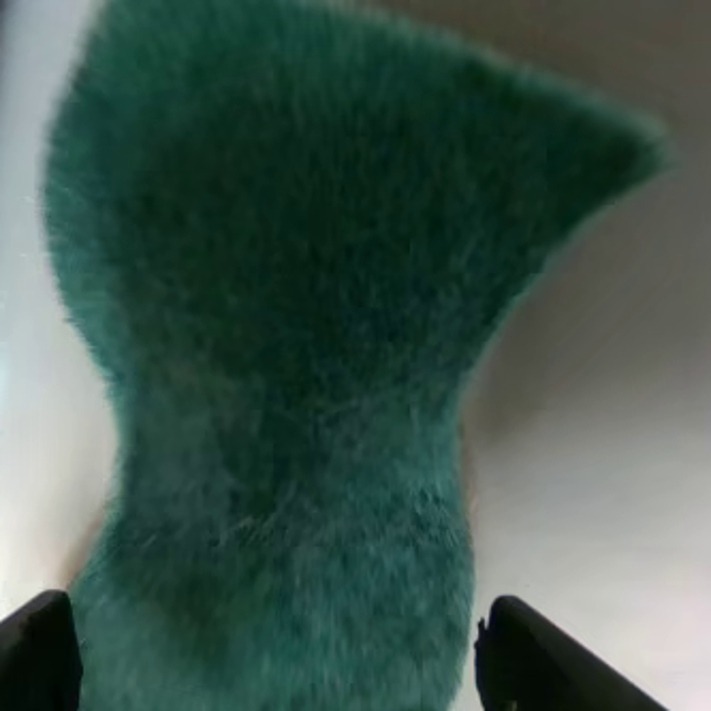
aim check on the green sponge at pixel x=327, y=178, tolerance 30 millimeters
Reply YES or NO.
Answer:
NO.
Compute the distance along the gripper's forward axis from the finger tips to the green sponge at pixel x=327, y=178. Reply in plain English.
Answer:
Counting only the direction the gripper points, the green sponge at pixel x=327, y=178 is ahead of the jaw tips by 1.1 centimeters.
